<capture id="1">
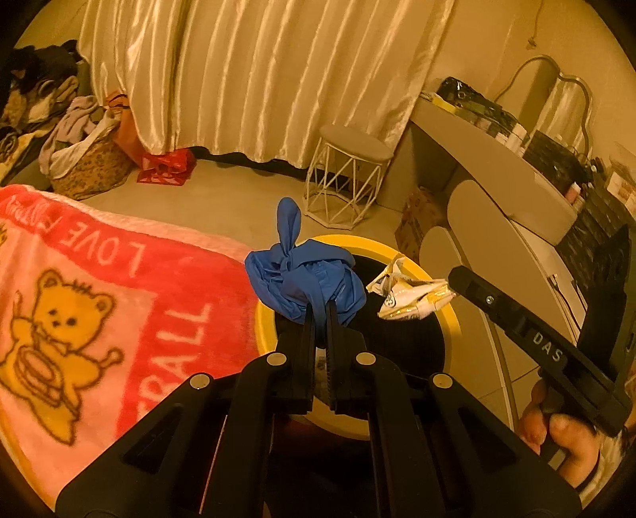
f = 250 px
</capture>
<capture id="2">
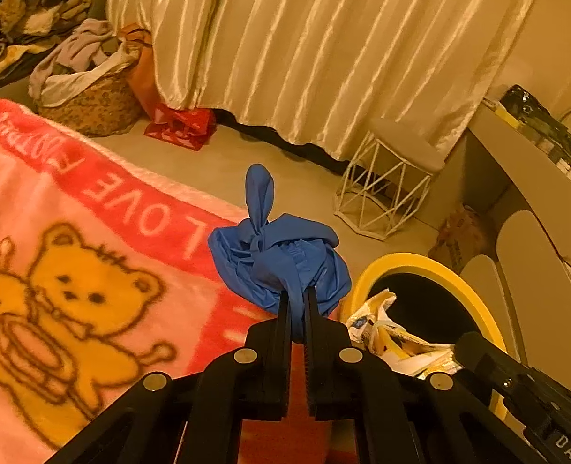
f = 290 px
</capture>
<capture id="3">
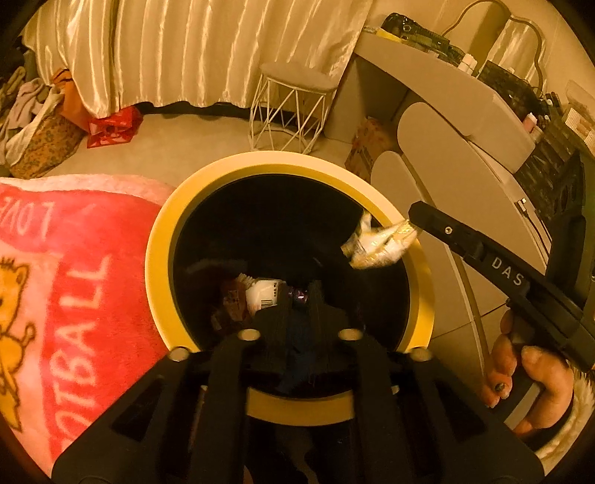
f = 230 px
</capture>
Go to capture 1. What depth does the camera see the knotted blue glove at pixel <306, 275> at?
The camera is separated from the knotted blue glove at pixel <306, 275> by 12.4cm.
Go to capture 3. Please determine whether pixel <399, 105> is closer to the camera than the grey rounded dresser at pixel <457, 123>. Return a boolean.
false
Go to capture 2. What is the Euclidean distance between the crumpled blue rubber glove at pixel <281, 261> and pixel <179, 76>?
As the crow flies, the crumpled blue rubber glove at pixel <281, 261> to pixel <179, 76> is 134.1cm.
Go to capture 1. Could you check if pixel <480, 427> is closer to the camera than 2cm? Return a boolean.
false
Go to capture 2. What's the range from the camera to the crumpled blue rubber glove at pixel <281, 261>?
Looking through the camera, the crumpled blue rubber glove at pixel <281, 261> is about 12.3cm away.
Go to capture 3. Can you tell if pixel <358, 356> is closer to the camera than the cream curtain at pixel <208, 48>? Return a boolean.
true
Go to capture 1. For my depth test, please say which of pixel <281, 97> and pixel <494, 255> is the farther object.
Between pixel <494, 255> and pixel <281, 97>, the one that lies farther from the camera is pixel <281, 97>.
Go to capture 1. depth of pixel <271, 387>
Relative to the camera, pixel <271, 387> sits at a depth of 6.9cm.
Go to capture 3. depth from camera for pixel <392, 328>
Relative to the camera, pixel <392, 328> sits at a depth of 20.9cm.
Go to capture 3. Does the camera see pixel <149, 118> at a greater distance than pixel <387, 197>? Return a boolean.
true
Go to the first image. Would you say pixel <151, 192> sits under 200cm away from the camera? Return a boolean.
true
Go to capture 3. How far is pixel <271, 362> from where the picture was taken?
In camera coordinates, pixel <271, 362> has a depth of 6.9cm.
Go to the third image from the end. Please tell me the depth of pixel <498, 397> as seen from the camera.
Pixel <498, 397> has a depth from the camera of 35.1cm.
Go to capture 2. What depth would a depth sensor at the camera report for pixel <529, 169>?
Pixel <529, 169> is at a depth of 61.7cm.
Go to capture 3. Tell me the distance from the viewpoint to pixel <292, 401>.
The estimated depth of pixel <292, 401> from the camera is 10.7cm.
